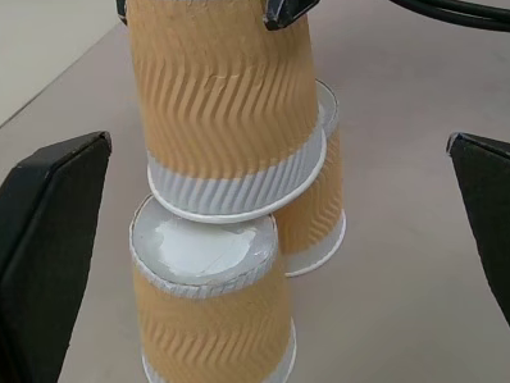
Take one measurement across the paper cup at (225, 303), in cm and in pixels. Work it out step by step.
Physical span ≈ 5.5 cm
Endpoints: (138, 313), (287, 297)
Span in pixels = √((287 − 138)² + (313 − 297)²) = 150 px
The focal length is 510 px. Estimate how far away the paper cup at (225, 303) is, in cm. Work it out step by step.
Depth = focal length × physical span ÷ span in pixels = 510 × 5.5 ÷ 150 = 18.7 cm
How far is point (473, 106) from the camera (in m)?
0.340
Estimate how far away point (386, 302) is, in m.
0.239
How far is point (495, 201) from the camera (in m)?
0.085
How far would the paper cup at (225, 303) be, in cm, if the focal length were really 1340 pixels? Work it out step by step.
Depth = focal length × physical span ÷ span in pixels = 1340 × 5.5 ÷ 150 = 49.1 cm
